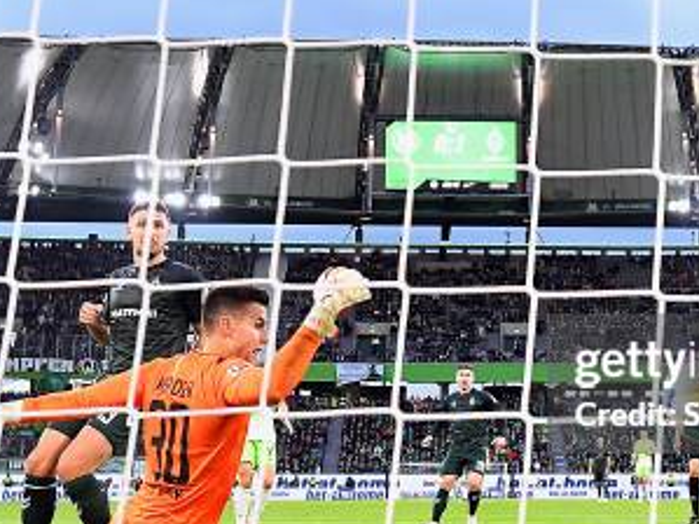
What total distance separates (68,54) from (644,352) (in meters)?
13.6

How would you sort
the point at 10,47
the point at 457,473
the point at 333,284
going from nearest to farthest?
the point at 333,284
the point at 457,473
the point at 10,47

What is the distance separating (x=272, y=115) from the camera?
28741 mm

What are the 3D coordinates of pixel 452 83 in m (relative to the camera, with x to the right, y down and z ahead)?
(2.34, -4.07, 28.46)

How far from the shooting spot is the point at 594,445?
2305 centimetres

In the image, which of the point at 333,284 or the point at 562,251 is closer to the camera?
the point at 333,284

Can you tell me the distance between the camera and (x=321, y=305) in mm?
3968

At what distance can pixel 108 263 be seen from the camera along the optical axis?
2900 centimetres

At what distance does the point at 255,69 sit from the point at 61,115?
4.89 metres

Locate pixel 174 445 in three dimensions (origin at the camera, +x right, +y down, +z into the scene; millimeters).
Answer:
(-628, 659, 4594)

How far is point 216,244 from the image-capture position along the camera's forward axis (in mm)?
27749

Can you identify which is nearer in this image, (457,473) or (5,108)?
(457,473)

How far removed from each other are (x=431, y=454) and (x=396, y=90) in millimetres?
9300

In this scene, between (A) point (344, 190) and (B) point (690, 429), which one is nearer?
(B) point (690, 429)

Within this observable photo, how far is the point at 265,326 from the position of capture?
15.8ft

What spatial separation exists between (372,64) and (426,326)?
587cm

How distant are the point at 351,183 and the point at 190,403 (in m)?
25.4

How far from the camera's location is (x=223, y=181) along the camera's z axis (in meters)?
30.4

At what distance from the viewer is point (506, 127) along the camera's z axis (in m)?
26.1

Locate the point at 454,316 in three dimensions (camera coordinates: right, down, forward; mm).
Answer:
(2311, 1204, 27603)

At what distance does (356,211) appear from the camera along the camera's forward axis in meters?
27.4

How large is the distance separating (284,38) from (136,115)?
83.3 ft

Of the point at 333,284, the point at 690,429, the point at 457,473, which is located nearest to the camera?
the point at 333,284
